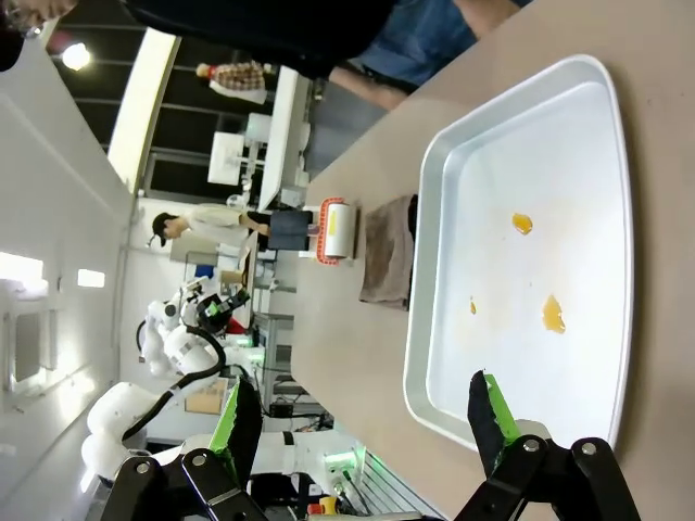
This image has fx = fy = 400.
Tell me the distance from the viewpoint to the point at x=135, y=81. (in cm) 466.6 cm.
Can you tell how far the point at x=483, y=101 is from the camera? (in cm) 47.3 cm.
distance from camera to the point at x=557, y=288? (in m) 0.339 m.
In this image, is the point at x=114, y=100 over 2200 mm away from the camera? Yep.
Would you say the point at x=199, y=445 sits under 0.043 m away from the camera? Nope.
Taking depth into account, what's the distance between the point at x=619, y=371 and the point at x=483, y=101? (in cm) 38.1 cm.
